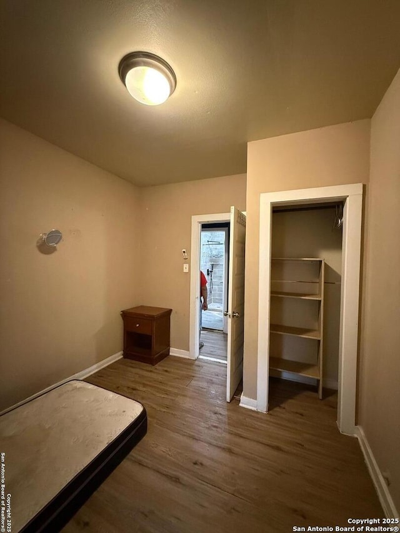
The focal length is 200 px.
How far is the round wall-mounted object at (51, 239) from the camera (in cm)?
199.0
